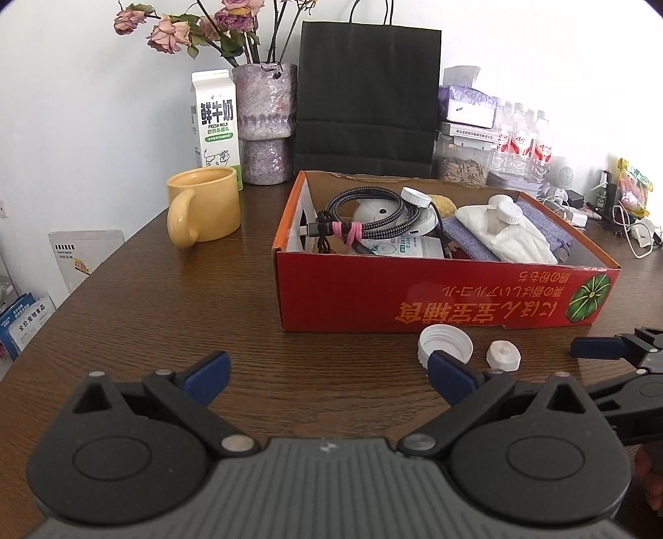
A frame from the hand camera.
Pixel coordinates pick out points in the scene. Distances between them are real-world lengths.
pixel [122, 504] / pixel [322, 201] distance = 16 inches
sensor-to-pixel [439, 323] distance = 9 inches
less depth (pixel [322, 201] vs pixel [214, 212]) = Pixel [214, 212]
